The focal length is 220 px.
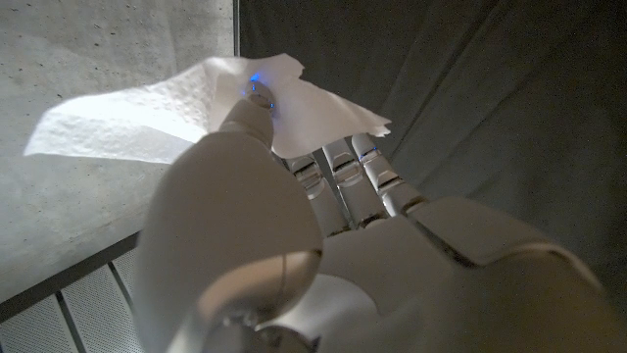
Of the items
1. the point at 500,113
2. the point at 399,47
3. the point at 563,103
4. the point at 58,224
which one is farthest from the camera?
the point at 58,224

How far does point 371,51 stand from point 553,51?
0.304 m

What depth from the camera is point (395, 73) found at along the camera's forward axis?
495 millimetres

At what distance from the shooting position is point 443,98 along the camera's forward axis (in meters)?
0.449

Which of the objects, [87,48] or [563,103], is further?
[87,48]

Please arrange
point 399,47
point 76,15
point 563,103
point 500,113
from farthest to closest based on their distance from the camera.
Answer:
1. point 76,15
2. point 399,47
3. point 500,113
4. point 563,103

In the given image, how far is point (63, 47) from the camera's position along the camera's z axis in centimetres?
60.9

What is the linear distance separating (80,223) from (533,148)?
157.5cm

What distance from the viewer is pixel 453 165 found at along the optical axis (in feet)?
1.584

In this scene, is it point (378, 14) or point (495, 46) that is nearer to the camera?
point (495, 46)

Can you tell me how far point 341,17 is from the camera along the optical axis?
531 mm

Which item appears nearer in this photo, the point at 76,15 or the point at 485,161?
the point at 485,161

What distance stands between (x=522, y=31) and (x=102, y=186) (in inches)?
54.70

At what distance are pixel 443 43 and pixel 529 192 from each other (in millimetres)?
305

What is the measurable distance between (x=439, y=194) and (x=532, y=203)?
15.8 centimetres

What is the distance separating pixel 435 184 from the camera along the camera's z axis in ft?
1.726

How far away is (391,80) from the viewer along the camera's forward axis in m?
0.507

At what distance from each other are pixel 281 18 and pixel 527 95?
62.2 centimetres

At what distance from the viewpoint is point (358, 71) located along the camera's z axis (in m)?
0.553

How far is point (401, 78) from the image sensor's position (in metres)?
0.492

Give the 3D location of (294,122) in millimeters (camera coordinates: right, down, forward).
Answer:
(-8, -32, 126)

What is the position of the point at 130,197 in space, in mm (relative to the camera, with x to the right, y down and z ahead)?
(-863, 67, 1057)

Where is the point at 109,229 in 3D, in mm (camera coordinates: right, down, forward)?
(-1011, 221, 1105)
